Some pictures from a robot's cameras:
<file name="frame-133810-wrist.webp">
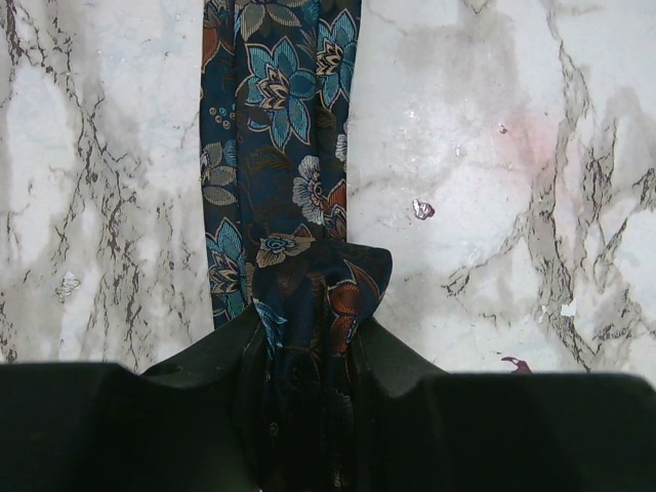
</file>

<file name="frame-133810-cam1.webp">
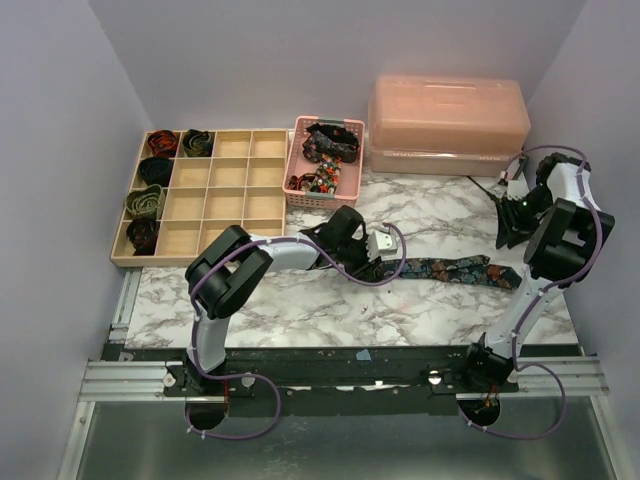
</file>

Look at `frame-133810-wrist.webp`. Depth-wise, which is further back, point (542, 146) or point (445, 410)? That would be point (542, 146).
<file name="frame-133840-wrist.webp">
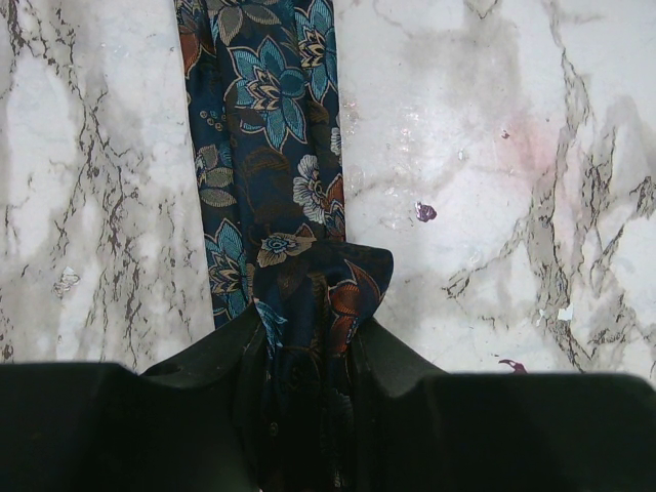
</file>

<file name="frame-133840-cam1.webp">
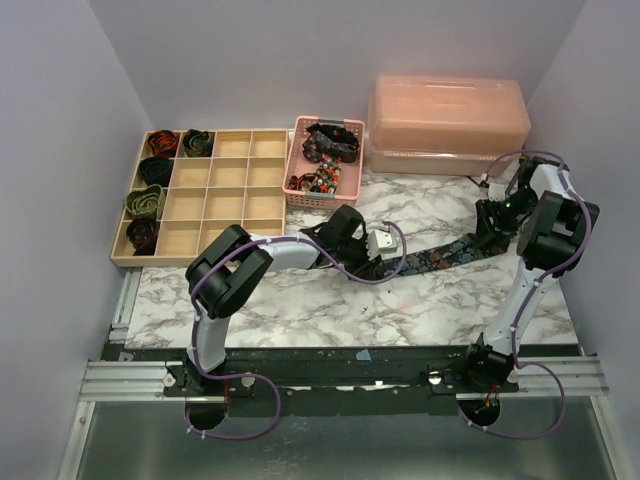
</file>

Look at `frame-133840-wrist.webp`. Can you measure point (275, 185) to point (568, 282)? Around 13.2 centimeters, point to point.
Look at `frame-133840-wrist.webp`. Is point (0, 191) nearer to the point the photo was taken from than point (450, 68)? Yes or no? yes
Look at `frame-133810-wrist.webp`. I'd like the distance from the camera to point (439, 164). About 16.7 centimeters.
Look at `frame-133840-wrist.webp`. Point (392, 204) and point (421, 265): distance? Just about 2.8 centimeters.
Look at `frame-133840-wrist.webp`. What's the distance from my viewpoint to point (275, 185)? Roughly 14.8 centimeters from the viewpoint.
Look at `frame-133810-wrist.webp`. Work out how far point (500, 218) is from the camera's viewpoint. About 16.8 centimeters from the camera.
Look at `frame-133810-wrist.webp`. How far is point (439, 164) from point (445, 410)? approx 14.8 centimeters
